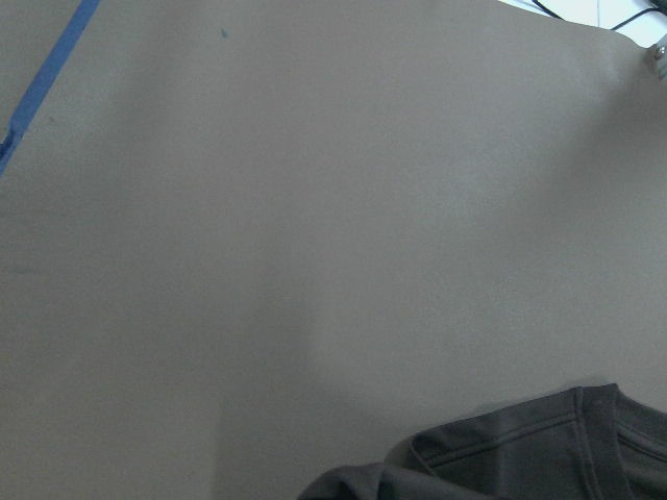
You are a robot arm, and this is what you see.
Q1. I want the depth gap: how far behind the surface at column 366, row 376 is the surface at column 374, row 201 in cm?
A1. Approx. 3.5 centimetres.

Q2. Work out how far the surface at column 397, row 442 is from the camera's viewpoint. Give it in cm.
A2. Approx. 22.5 centimetres.

Q3. Which is the closer of the two, the surface at column 589, row 405 or the surface at column 6, row 322?
A3. The surface at column 6, row 322.

Q4. Range to the surface at column 40, row 157 in cm?
A4. Approx. 24.2 centimetres.

Q5. If you stretched a string from the surface at column 366, row 376 straight to the surface at column 150, row 293, how long would it be in cm?
A5. Approx. 11.0 centimetres.

Q6. What's the camera depth reading for the surface at column 150, row 293 in cm?
A6. Approx. 22.9 centimetres.

Q7. In three-dimensional space, how far apart are the surface at column 589, row 405 and the surface at column 6, row 322 in cm?
A7. Approx. 28.1 centimetres.

